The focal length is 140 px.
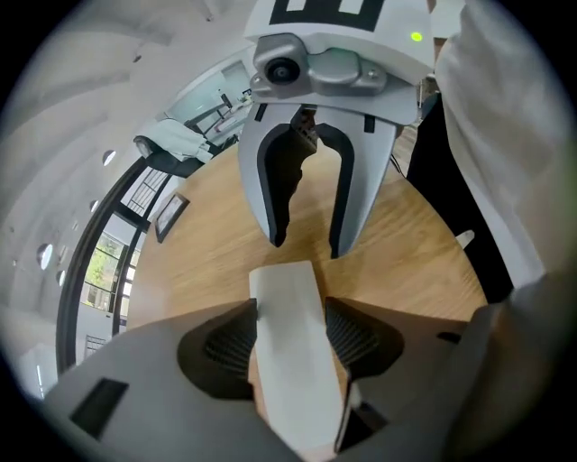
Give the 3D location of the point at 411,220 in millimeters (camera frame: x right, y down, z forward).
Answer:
(137, -11, 123)

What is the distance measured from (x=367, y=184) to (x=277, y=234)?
0.078 meters

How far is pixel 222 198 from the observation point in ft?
0.911

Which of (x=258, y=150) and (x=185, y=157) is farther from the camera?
(x=185, y=157)

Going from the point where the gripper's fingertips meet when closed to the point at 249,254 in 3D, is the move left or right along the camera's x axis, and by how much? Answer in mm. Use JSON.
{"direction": "left", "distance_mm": 64}

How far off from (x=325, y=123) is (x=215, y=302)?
0.779ft

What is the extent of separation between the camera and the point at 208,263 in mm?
201

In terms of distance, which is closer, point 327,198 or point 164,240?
point 327,198

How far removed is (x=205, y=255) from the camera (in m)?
0.212

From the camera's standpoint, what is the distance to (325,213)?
0.170 meters

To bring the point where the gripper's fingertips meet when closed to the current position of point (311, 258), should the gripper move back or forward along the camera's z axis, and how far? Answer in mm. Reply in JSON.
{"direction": "forward", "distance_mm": 38}

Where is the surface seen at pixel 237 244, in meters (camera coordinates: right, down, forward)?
(-0.079, 0.022, 0.196)

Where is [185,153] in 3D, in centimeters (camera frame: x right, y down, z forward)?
(-56.5, -41.2, 56.9)

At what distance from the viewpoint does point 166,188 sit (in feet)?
2.444

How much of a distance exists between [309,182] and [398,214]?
13.2cm

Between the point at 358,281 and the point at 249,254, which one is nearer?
the point at 358,281

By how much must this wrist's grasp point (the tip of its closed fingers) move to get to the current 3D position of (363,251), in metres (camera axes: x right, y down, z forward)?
(0.069, -0.031, 0.020)

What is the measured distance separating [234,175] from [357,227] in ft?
1.029

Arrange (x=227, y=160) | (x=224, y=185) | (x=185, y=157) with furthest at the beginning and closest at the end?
(x=185, y=157) → (x=227, y=160) → (x=224, y=185)

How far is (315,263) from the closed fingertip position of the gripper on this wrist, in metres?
0.042

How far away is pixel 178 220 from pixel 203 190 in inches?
4.48

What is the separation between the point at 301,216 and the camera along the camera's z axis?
0.591 feet

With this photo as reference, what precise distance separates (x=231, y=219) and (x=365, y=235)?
20.9 centimetres

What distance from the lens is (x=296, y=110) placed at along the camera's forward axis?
0.085 metres

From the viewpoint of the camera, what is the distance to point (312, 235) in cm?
16.0

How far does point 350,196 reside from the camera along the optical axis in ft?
0.303

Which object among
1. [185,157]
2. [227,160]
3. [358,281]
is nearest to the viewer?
[358,281]
